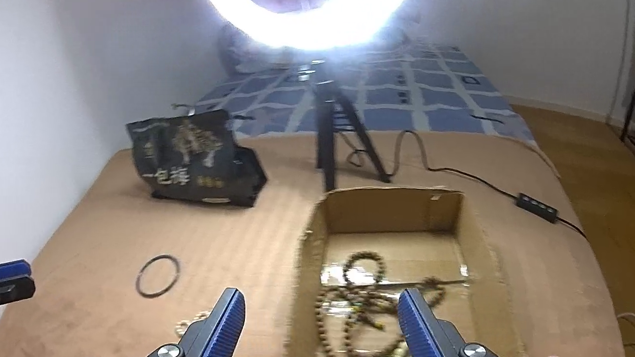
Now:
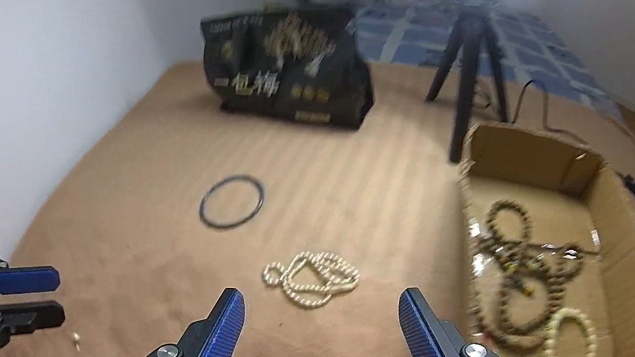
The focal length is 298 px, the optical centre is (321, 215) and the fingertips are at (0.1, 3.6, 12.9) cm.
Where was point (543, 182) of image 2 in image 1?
[408, 226]
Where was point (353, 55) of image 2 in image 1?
[233, 150]
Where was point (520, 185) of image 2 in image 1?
[383, 234]
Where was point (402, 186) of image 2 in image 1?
[279, 251]
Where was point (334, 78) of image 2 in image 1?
[223, 169]
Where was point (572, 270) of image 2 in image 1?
[431, 301]
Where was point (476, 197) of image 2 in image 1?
[335, 252]
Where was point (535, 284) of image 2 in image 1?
[386, 318]
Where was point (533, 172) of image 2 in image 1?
[392, 220]
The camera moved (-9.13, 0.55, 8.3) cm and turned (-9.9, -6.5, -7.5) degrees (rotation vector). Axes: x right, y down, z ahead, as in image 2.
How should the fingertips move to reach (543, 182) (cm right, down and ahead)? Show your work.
Same point in image 1: (408, 226)
Lens distortion: too large to triangulate
Estimated depth: about 24.7 cm
Right of the camera: about 23.2 cm
Down from the camera: about -3.4 cm
Offset = (right, down, depth) - fingertips = (23.2, -3.4, 24.7) - (0.1, 3.6, 12.9) = (23.1, -7.0, 11.8) cm
Between the fingers? no
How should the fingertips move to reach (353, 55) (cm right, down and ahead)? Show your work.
Same point in image 1: (233, 150)
Lens distortion: too large to triangulate
Estimated depth: about 28.4 cm
Right of the camera: about 3.4 cm
Down from the camera: about -17.1 cm
Offset = (right, down, depth) - fingertips = (3.4, -17.1, 28.4) - (0.1, 3.6, 12.9) = (3.3, -20.7, 15.5) cm
Between the fingers? no
